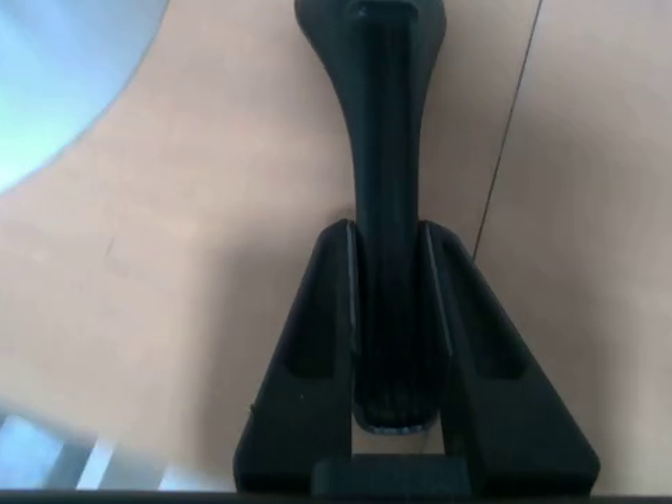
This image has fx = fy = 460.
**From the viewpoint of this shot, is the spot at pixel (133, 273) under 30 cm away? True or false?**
true

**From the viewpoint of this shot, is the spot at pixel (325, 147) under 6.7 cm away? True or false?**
false

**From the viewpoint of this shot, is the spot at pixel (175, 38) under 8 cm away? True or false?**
false

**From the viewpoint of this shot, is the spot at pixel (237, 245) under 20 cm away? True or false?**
true

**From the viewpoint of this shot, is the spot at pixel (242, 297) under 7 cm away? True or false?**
false

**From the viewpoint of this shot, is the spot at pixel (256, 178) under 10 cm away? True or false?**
false

